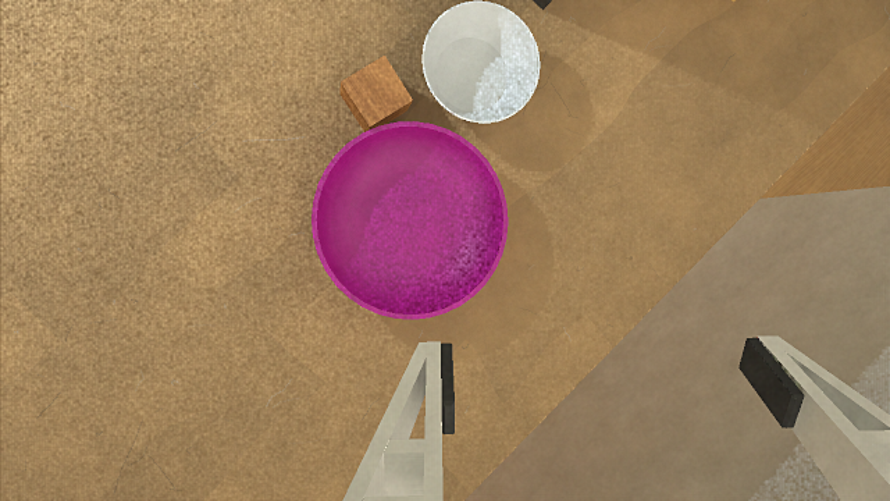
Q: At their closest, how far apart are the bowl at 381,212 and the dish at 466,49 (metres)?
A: 0.009
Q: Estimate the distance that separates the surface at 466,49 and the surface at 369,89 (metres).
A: 0.080
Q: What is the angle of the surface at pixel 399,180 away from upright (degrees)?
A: 89
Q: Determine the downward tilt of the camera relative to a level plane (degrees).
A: 79
